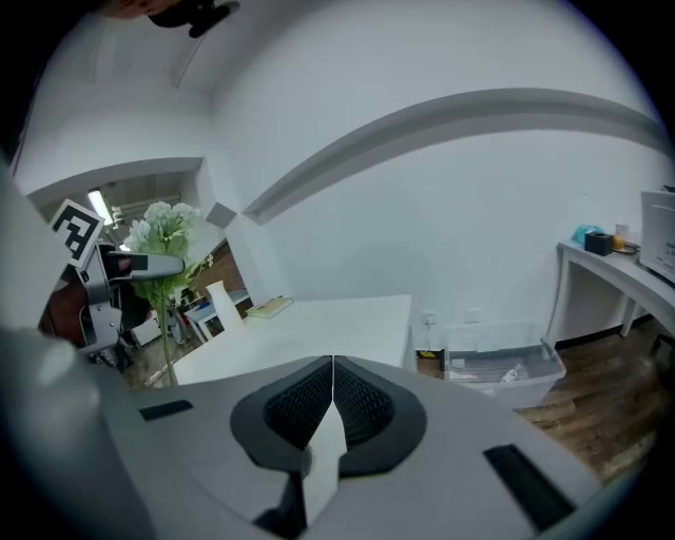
The picture puts point (197, 307) at a depth of 176.6 cm.
Along the depth axis, point (198, 254) lies beyond point (217, 355) by 183.2 cm.
Of point (421, 243) and point (223, 343), the more remote from the camera is point (421, 243).
From the lens, point (466, 251) is about 68.0 cm away.
